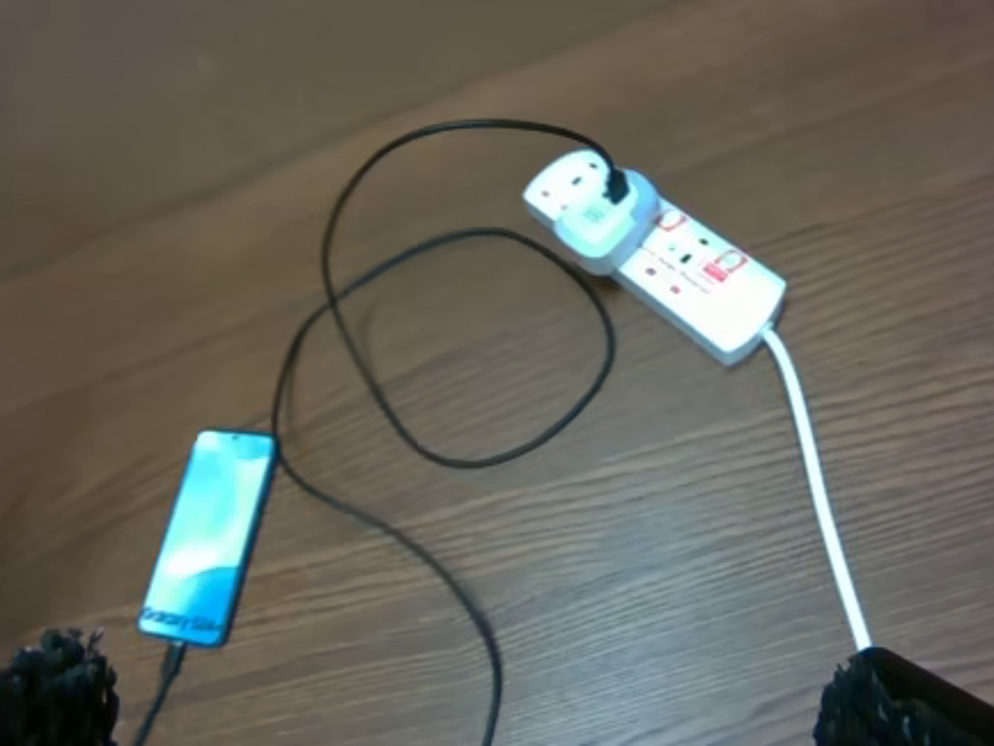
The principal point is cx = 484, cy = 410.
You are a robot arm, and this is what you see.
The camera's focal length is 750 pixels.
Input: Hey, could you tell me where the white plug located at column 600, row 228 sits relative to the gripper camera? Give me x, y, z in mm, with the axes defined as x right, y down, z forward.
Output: (77, -121, 495)
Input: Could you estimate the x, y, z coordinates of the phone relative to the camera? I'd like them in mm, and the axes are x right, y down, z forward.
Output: (-208, 125, 539)
